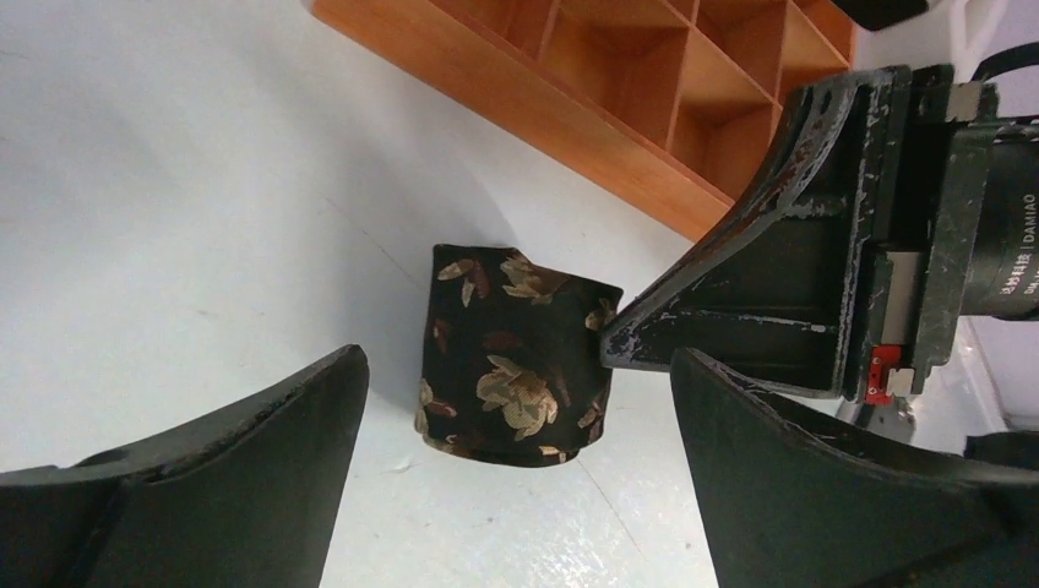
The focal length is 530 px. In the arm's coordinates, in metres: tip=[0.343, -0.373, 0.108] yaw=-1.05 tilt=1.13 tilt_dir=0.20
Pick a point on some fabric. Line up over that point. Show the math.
Fabric: at (513, 388)
Spot straight below the gripper: (430, 361)
Error right in the image ≈ 0.022 m
Error up in the image ≈ -0.009 m
Image right, in the arm's axes = (cos(yaw), sin(yaw)) = (cos(-1.05), sin(-1.05)) = (0.498, -0.867)
Image up, in the arm's axes = (-sin(yaw), cos(yaw)) = (0.867, 0.498)
Move = error right × image right + error up × image up = 0.022 × (0.498, -0.867) + (-0.009) × (0.867, 0.498) = (0.003, -0.024) m
Target = tip + move = (0.343, -0.373) + (0.003, -0.024) = (0.346, -0.397) m
Distance to move = √(0.003² + (-0.024)²) = 0.024 m
Lined up already (within 0.02 m)? 0.024 ≥ 0.02, so no
